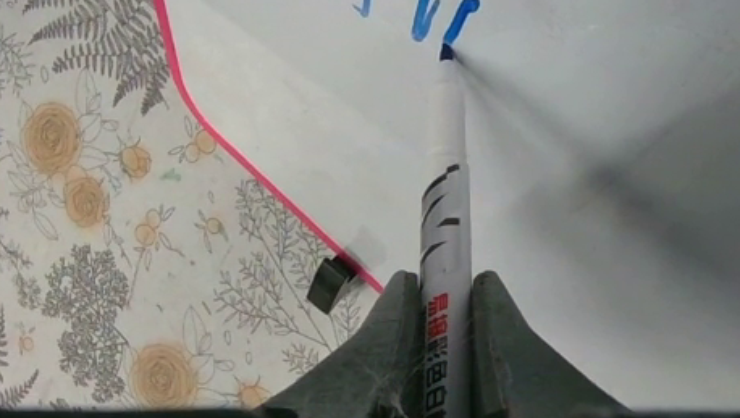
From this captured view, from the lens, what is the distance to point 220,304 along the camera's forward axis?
0.368m

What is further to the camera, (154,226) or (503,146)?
(154,226)

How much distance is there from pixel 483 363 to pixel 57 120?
369 millimetres

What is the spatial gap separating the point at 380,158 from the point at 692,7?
13.2 centimetres

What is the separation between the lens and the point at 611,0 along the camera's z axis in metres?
0.125

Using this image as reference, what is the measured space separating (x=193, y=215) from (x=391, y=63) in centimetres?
20.8

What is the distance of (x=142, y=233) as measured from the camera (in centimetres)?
38.5

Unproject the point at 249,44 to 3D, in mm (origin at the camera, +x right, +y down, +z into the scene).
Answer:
(-41, -58, 249)

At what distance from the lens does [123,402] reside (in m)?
0.393

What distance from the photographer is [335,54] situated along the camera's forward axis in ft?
0.693

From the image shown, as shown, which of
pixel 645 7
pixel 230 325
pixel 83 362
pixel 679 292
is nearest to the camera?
pixel 645 7

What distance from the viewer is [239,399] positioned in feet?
1.199

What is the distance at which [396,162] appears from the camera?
22.8 centimetres

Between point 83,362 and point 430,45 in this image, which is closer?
point 430,45

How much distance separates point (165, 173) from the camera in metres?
0.378

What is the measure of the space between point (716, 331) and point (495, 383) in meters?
0.104

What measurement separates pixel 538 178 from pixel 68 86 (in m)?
0.310

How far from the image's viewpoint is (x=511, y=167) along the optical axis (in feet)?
0.595

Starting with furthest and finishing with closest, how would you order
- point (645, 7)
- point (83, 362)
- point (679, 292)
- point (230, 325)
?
point (83, 362)
point (230, 325)
point (679, 292)
point (645, 7)

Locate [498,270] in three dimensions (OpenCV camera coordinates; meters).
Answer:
(0.042, 0.020, 0.221)

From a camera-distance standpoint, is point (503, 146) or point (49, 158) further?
point (49, 158)

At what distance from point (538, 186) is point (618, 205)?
2.4 centimetres

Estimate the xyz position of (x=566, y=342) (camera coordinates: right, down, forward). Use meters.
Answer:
(0.063, 0.043, 0.218)
